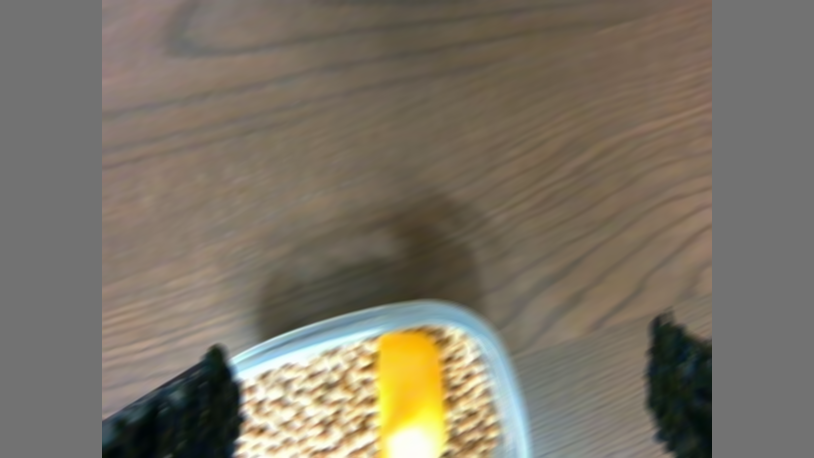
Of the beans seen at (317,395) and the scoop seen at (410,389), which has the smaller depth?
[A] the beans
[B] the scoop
[B] the scoop
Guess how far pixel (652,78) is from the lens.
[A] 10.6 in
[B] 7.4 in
[A] 10.6 in
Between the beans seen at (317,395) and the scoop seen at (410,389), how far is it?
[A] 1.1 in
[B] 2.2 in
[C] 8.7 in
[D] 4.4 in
[B] 2.2 in
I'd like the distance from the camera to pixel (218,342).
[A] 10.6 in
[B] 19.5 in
[A] 10.6 in
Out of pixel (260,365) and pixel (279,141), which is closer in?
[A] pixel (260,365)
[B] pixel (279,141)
[A] pixel (260,365)
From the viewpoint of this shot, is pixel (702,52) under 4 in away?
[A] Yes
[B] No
[B] No
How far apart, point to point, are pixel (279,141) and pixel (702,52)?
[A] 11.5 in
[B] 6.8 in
[A] 11.5 in
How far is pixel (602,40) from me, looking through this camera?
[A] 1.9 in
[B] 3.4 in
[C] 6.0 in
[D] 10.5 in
[D] 10.5 in
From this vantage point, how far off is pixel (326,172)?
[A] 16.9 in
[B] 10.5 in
[B] 10.5 in
